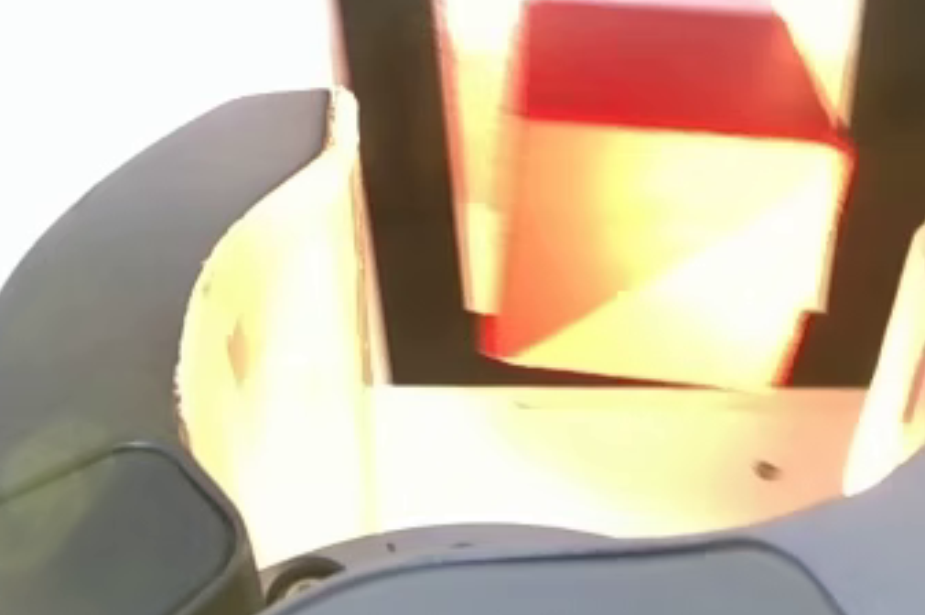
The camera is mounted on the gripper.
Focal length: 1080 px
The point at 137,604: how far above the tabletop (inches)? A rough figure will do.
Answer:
5 inches
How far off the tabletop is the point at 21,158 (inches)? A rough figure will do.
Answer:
0 inches
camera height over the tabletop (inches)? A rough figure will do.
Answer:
6 inches
